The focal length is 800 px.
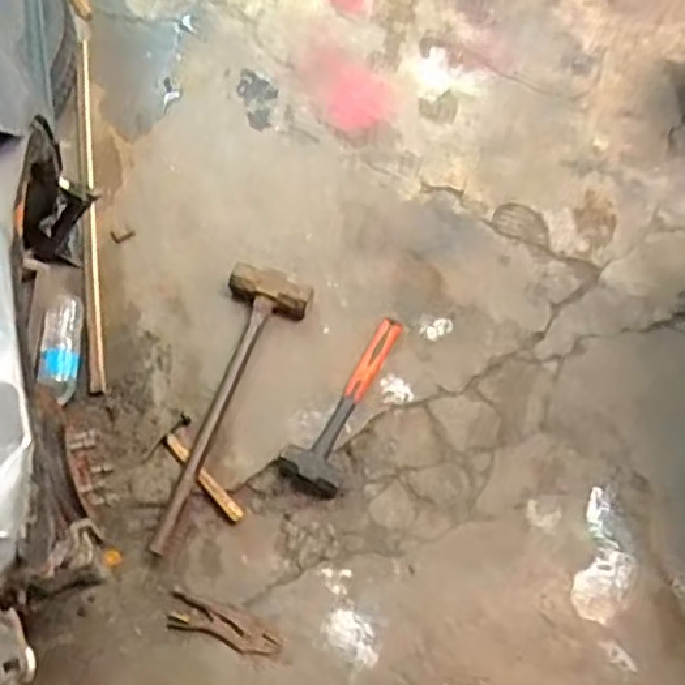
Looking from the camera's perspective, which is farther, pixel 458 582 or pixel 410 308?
pixel 410 308

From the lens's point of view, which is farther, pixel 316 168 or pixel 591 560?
pixel 316 168

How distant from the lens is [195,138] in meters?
1.72

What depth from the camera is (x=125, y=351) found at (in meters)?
1.56

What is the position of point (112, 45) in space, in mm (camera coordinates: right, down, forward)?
(-521, -672, 1782)

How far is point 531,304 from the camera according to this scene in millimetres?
1675

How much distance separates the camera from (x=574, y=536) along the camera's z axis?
1480mm

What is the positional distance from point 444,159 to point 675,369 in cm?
62.7

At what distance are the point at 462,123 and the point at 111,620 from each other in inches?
49.50

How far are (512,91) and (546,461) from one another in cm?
83.6

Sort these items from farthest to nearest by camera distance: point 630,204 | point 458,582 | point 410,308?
point 630,204 → point 410,308 → point 458,582

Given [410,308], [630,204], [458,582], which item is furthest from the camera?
[630,204]

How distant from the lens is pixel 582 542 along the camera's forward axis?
58.12 inches

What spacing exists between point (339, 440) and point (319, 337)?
0.22 meters

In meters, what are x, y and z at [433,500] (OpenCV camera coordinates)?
(0.163, 0.292, 1.497)

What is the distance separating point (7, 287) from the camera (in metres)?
0.66

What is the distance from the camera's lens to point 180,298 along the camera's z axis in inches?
63.61

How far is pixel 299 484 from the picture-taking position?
4.845ft

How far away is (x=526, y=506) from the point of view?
1500 mm

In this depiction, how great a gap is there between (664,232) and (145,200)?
1.09 m

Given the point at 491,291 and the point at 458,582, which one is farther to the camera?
the point at 491,291

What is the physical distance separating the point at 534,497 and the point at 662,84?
1085 millimetres

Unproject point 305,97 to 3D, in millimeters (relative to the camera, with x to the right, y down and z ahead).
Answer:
(-87, -541, 1797)
